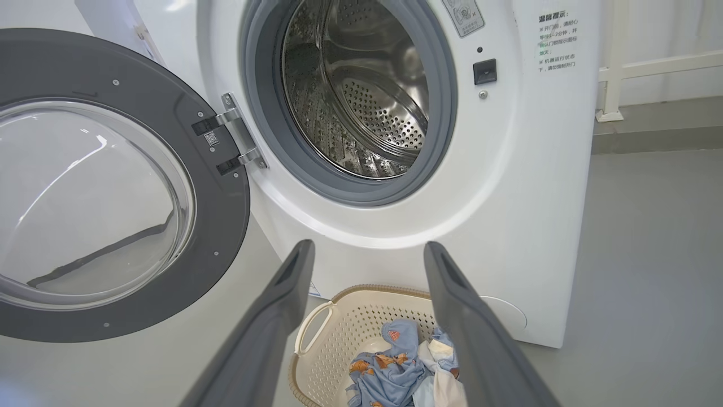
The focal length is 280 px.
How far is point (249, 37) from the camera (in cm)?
37.8
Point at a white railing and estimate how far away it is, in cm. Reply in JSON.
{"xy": [618, 71], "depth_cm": 81.5}
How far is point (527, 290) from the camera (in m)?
0.391
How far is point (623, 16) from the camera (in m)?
0.739
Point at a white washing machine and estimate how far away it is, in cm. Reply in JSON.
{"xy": [415, 102], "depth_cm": 65.6}
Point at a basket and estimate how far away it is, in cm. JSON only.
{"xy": [367, 306], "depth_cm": 54.4}
